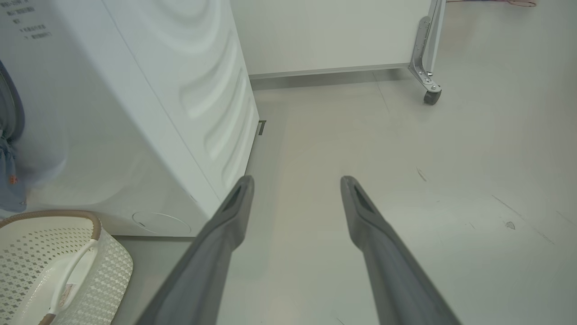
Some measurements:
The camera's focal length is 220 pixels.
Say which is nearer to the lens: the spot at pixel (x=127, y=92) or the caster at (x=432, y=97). The spot at pixel (x=127, y=92)
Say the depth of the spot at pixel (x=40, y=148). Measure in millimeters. 327 mm
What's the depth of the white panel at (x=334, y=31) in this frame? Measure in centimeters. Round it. 79 cm
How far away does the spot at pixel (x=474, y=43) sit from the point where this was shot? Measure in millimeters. 1107 mm
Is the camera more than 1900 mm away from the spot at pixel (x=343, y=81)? No
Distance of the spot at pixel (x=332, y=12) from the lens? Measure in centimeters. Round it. 75 cm
